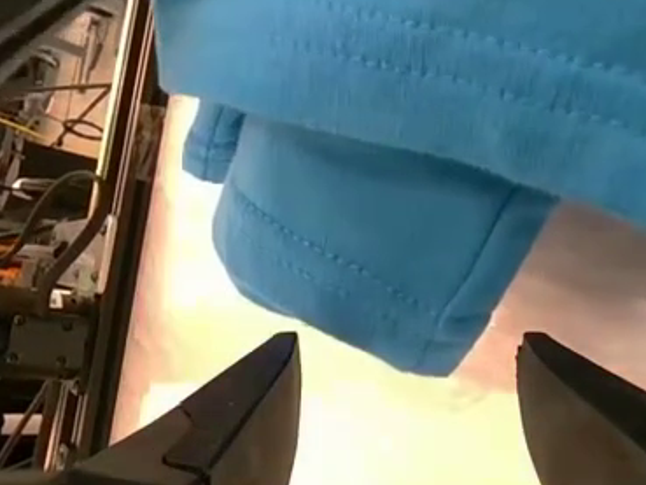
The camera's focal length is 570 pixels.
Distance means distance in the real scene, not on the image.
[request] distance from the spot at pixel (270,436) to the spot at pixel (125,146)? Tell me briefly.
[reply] Straight line: 336mm.
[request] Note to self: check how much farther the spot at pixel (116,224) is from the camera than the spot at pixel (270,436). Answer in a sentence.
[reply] Depth difference is 285mm.
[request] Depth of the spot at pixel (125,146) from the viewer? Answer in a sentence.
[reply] The camera is 381mm from the spot at pixel (125,146).
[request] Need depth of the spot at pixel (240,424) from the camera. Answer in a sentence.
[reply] It's 69mm away.
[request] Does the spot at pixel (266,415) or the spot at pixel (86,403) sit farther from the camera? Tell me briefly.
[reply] The spot at pixel (86,403), I'd say.
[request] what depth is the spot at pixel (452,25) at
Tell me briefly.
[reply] 87mm.
